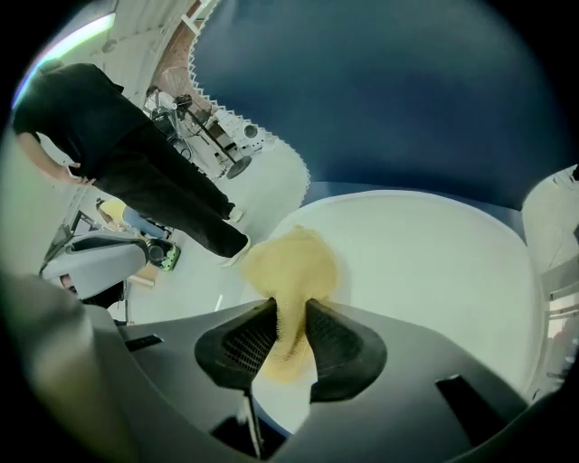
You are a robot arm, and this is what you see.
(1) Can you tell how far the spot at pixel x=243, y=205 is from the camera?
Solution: Around 45.6 inches
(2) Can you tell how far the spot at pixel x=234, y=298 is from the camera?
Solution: Around 29.4 inches
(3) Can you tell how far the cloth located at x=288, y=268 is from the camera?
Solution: Around 4.2 inches
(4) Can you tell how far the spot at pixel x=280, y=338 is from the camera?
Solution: Around 3.8 inches
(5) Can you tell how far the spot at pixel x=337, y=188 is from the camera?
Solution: Around 8.1 inches
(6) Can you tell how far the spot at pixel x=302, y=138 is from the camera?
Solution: Around 6.3 inches
